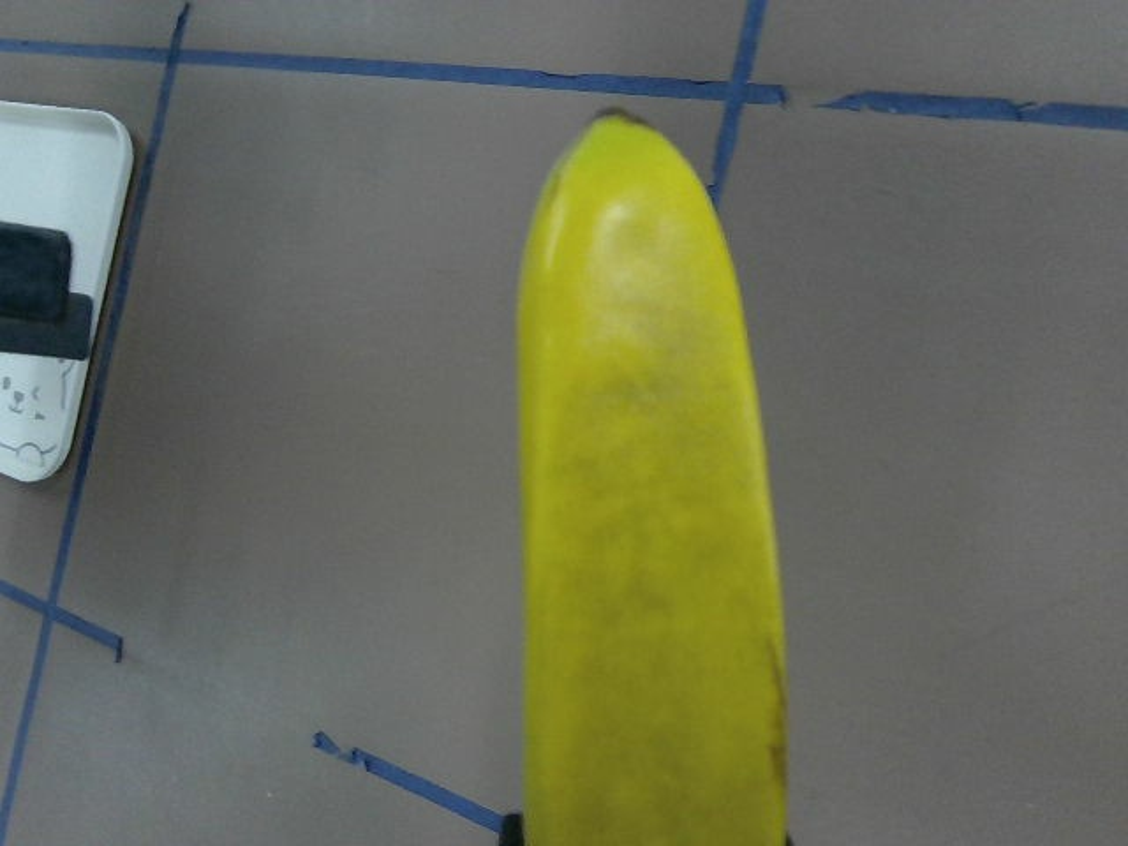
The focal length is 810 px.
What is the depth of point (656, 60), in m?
0.429
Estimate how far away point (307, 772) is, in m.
0.481
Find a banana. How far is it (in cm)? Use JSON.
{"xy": [656, 697], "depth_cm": 12.2}
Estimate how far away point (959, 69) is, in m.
0.372
